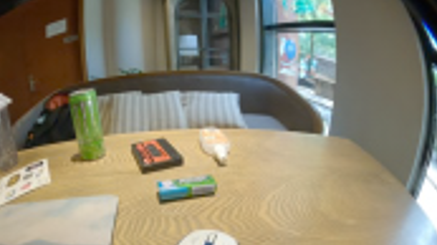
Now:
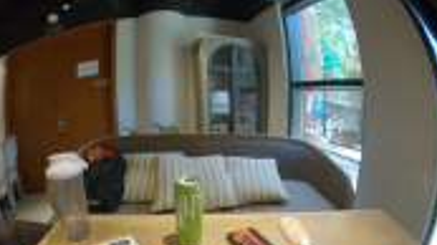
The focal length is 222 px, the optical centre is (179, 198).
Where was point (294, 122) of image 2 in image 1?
[266, 63]
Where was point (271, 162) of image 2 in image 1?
[232, 96]
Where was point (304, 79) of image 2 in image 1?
[276, 22]
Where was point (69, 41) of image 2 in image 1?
[38, 7]
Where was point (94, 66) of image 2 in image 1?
[63, 25]
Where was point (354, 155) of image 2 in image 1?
[329, 94]
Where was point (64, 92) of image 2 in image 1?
[34, 53]
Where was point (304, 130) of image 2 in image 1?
[277, 70]
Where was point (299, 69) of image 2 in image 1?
[271, 13]
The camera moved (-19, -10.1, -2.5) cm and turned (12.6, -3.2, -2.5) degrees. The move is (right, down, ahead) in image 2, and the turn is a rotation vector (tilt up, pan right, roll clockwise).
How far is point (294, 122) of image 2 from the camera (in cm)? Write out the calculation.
In image 1: (266, 63)
Lens distortion: too large to triangulate
Estimated depth: about 211.2 cm
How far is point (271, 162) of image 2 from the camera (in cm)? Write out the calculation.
In image 1: (232, 96)
Lens distortion: too large to triangulate
Estimated depth: about 139.2 cm
